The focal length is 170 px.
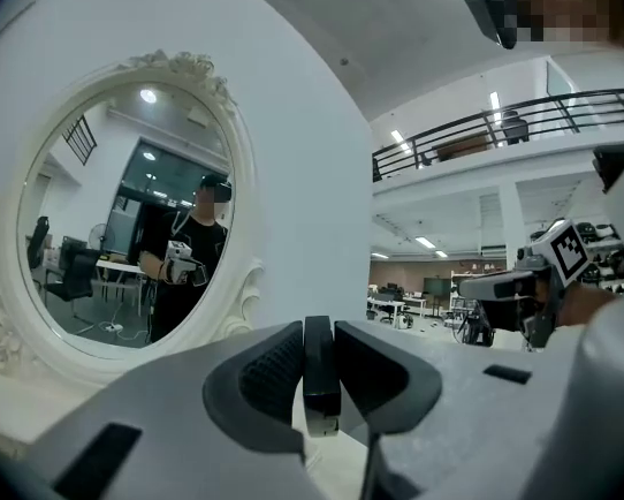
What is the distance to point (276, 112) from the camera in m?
0.45

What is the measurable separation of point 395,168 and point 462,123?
4.914 feet

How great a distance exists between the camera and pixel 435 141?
2369mm

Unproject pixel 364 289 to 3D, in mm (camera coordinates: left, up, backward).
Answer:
(-225, -173, -725)

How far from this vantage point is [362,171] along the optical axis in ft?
2.48

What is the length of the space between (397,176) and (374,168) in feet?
2.82

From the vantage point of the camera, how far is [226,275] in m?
0.32

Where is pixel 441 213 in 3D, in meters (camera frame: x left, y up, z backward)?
(-2.571, 0.692, -2.918)

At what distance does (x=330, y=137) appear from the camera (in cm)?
61.3

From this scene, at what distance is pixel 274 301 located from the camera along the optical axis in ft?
1.47

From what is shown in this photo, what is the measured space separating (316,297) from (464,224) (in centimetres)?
424.3

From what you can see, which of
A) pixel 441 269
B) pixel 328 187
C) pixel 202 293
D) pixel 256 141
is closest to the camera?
pixel 202 293

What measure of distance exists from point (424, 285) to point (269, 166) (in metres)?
6.12

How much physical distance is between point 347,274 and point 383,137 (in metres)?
5.42

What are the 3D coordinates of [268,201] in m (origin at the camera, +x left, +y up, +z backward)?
(0.114, 0.128, -0.439)

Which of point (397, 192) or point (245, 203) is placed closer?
point (245, 203)

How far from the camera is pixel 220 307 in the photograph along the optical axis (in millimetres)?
305

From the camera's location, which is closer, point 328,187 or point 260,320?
point 260,320

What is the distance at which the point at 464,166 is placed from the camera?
5.656ft

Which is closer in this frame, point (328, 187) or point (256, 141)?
point (256, 141)

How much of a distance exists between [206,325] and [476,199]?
11.136 ft

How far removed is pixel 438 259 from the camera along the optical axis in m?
4.97

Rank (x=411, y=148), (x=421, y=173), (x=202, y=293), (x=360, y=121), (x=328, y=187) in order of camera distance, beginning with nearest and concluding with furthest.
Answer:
1. (x=202, y=293)
2. (x=328, y=187)
3. (x=360, y=121)
4. (x=421, y=173)
5. (x=411, y=148)
